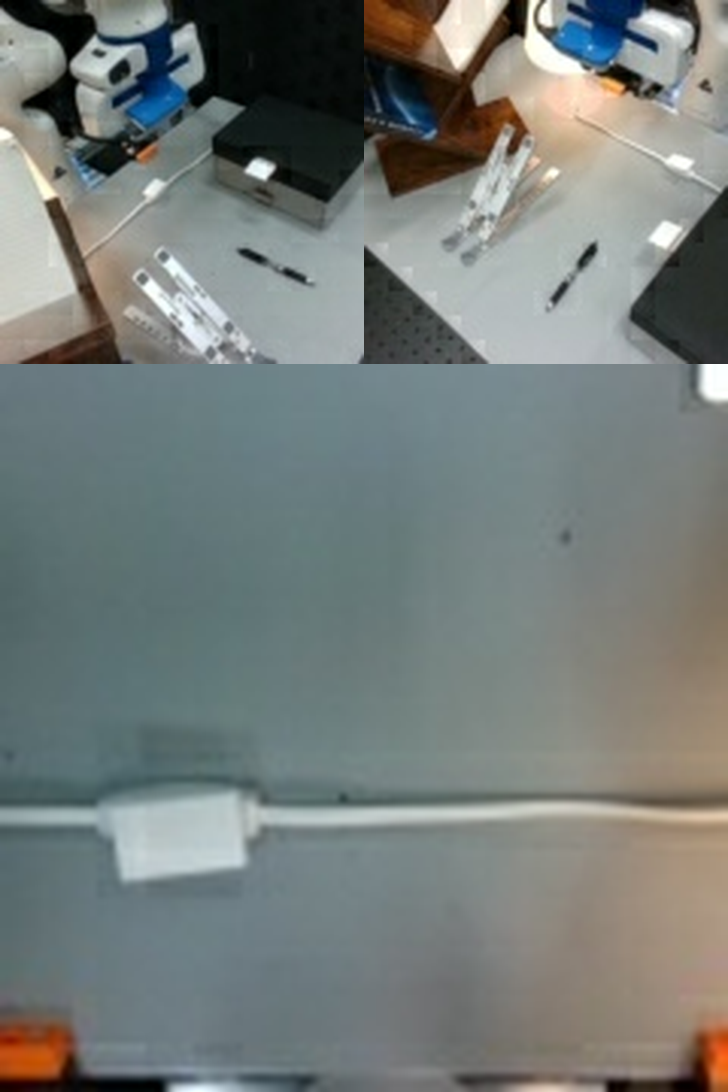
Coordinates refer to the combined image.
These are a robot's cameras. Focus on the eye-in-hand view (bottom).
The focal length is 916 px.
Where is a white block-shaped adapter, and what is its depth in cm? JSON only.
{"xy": [172, 834], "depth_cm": 32.5}
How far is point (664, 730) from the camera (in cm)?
33.9
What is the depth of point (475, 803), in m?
0.347
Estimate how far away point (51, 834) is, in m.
0.354
